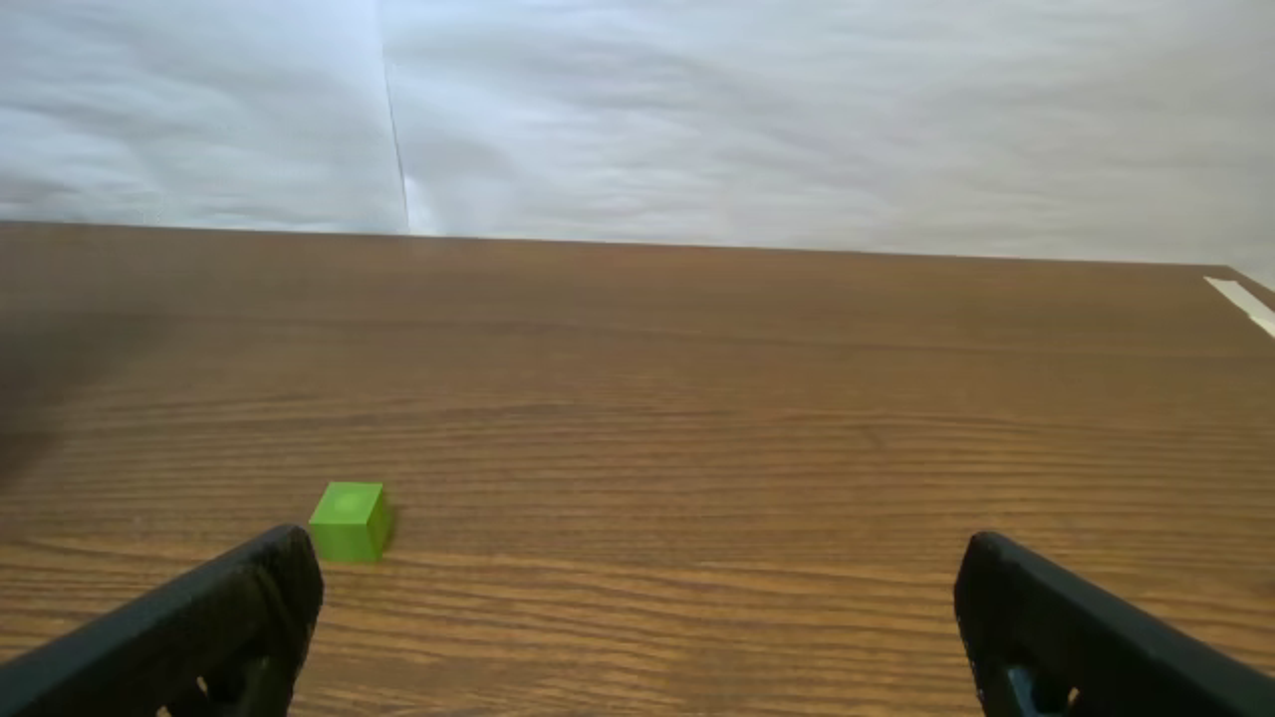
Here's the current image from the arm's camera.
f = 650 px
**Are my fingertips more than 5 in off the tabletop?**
yep

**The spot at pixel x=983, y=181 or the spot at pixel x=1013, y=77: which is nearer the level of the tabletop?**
the spot at pixel x=983, y=181

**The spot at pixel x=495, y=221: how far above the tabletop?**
0.6 in

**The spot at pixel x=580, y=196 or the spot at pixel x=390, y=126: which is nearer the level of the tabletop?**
the spot at pixel x=580, y=196

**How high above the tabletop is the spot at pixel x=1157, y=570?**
0.0 in

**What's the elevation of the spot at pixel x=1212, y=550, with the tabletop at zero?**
0.0 in

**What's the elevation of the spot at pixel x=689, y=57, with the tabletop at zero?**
6.6 in

